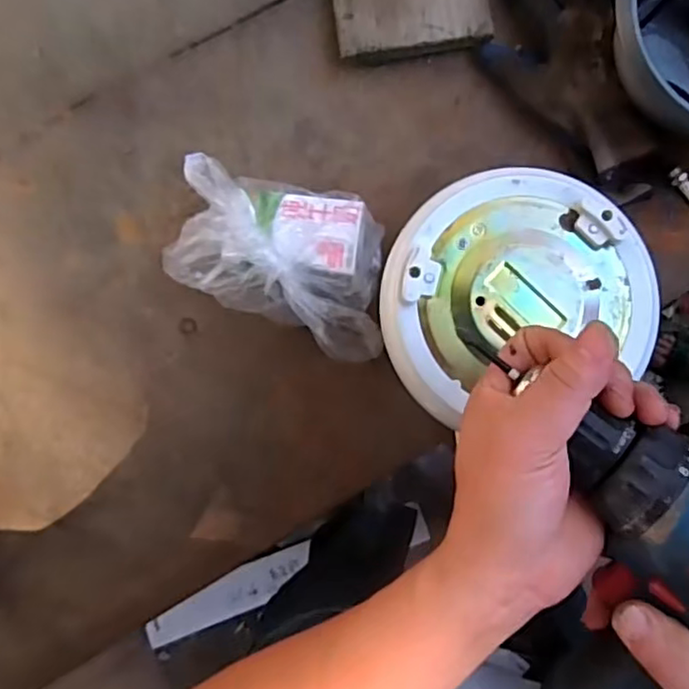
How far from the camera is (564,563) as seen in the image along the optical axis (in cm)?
28.2

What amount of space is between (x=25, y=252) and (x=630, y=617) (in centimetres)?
54.7

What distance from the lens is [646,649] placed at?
276 mm

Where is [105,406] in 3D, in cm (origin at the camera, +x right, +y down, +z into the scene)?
(-19.5, 4.9, 59.3)

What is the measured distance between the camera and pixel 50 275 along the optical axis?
601 millimetres

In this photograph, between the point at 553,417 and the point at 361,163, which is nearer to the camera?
the point at 553,417

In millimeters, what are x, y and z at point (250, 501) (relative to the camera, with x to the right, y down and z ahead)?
(-74, 130, 578)

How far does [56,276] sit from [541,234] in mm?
416

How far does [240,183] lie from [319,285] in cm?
10.9

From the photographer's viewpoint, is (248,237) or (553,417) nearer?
(553,417)

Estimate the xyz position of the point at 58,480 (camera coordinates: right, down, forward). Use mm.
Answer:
(-230, 110, 593)

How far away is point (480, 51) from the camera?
0.549 meters

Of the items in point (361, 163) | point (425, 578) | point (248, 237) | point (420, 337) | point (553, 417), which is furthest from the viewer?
point (361, 163)

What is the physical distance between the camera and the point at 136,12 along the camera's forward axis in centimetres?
59.7

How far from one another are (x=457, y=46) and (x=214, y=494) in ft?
1.442

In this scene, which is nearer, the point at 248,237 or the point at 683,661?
the point at 683,661

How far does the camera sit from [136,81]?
1.954 ft

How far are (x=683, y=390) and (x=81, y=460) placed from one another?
3.891 ft

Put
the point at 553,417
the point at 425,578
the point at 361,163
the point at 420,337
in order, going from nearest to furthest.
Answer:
the point at 553,417, the point at 425,578, the point at 420,337, the point at 361,163

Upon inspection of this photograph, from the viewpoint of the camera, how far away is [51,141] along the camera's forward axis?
60.2 centimetres

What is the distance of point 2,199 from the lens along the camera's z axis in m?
0.603

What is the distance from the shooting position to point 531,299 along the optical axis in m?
0.405

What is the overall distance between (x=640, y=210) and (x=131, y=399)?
47.3 cm
